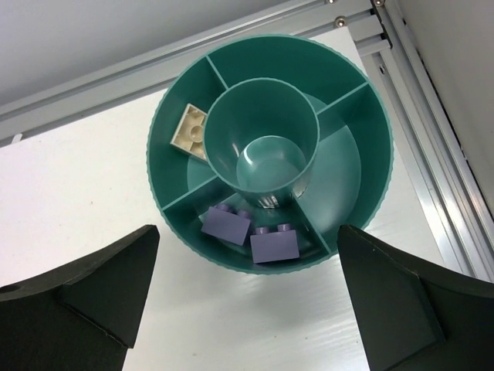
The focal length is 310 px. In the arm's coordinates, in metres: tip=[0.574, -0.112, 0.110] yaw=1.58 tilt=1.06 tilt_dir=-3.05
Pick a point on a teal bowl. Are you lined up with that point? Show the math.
Teal bowl: pixel (370, 116)
Going straight down, the gripper lands at: (259, 237)
Offset right in the image ≈ 0.075 m
Offset up in the image ≈ 0.076 m
Image right, in the arm's axes = (cos(yaw), sin(yaw)) = (cos(1.58), sin(1.58)) = (-0.009, 1.000)
Image up, in the arm's axes = (-sin(yaw), cos(yaw)) = (-1.000, -0.009)
Move = offset right × image right + offset up × image up = 0.075 × (-0.009, 1.000) + 0.076 × (-1.000, -0.009) = (-0.077, 0.074) m
Goal = tip + move = (0.574, -0.112) + (-0.077, 0.074) = (0.497, -0.038) m
Length of the move = √((-0.077)² + 0.074²) = 0.107 m
Lined up (within 0.02 m)? 0.107 ≥ 0.02, so no
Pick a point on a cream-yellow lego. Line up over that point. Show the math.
Cream-yellow lego: pixel (191, 133)
Going straight down, the gripper lands at: (259, 237)
Offset right in the image ≈ -0.048 m
Offset up in the image ≈ 0.075 m
Image right, in the arm's axes = (cos(yaw), sin(yaw)) = (cos(1.58), sin(1.58)) = (-0.009, 1.000)
Image up, in the arm's axes = (-sin(yaw), cos(yaw)) = (-1.000, -0.009)
Move = offset right × image right + offset up × image up = -0.048 × (-0.009, 1.000) + 0.075 × (-1.000, -0.009) = (-0.075, -0.049) m
Goal = tip + move = (0.574, -0.112) + (-0.075, -0.049) = (0.499, -0.161) m
Length of the move = √((-0.075)² + (-0.049)²) = 0.090 m
Lined up to begin with (within 0.02 m)? 0.090 ≥ 0.02, so no
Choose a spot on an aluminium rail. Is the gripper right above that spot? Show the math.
Aluminium rail: pixel (432, 116)
Going straight down, the gripper lands at: (259, 237)
Offset right in the image ≈ 0.164 m
Offset up in the image ≈ 0.120 m
Image right, in the arm's axes = (cos(yaw), sin(yaw)) = (cos(1.58), sin(1.58)) = (-0.009, 1.000)
Image up, in the arm's axes = (-sin(yaw), cos(yaw)) = (-1.000, -0.009)
Move = offset right × image right + offset up × image up = 0.164 × (-0.009, 1.000) + 0.120 × (-1.000, -0.009) = (-0.121, 0.163) m
Goal = tip + move = (0.574, -0.112) + (-0.121, 0.163) = (0.453, 0.051) m
Length of the move = √((-0.121)² + 0.163²) = 0.203 m
Lined up (within 0.02 m)? 0.203 ≥ 0.02, so no
